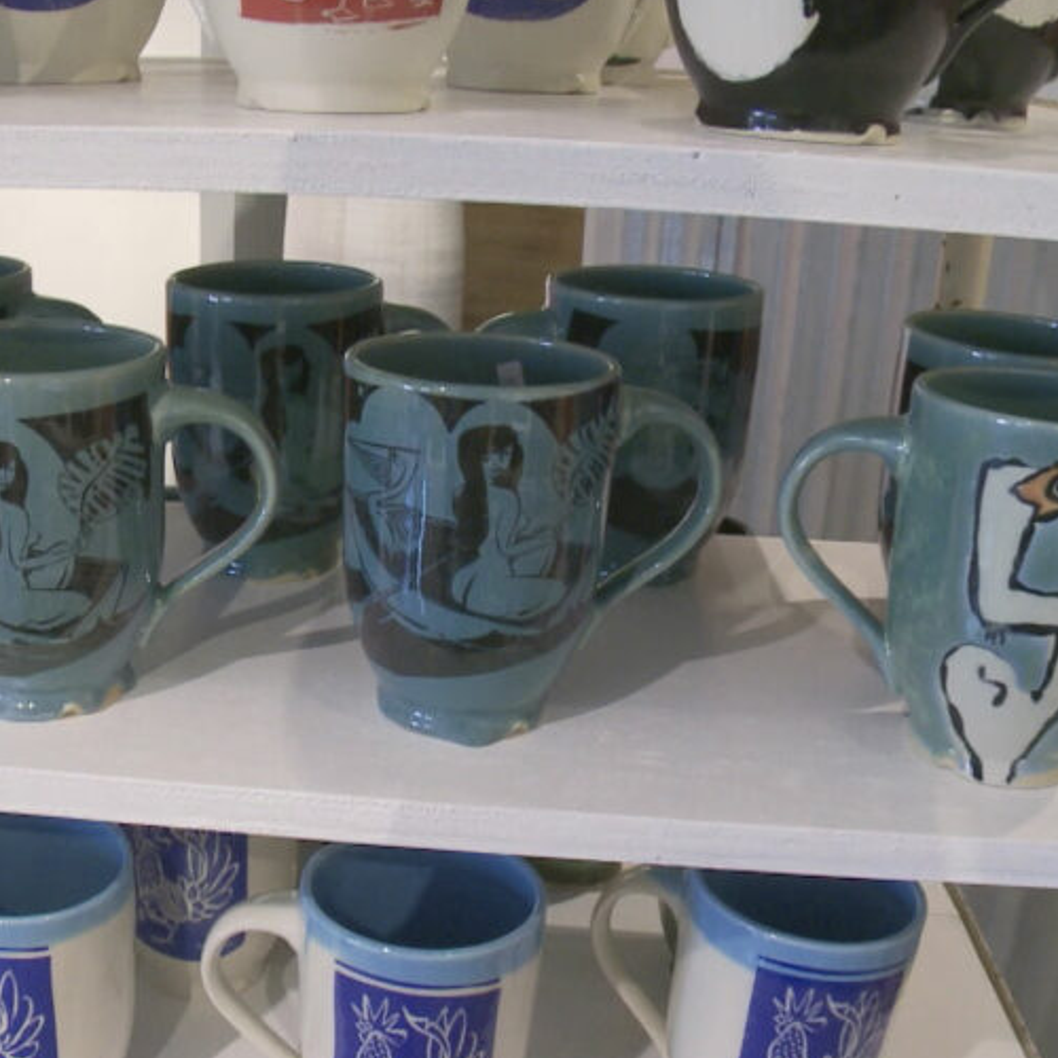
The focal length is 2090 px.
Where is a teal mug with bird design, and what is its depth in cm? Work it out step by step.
Position in the image: (1014, 559)
Endpoints: (974, 779), (1048, 373)
Span in the image = √((1048 - 974)² + (779 - 373)²) = 413 px
Actual span ≈ 11.1 cm
Depth = focal length × actual span / span in the image = 2090 × 11.1 / 413 = 56.2 cm
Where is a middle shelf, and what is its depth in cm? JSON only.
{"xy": [303, 722], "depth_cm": 62.0}
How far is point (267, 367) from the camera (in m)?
0.673
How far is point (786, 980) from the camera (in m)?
0.628
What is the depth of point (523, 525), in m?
0.572
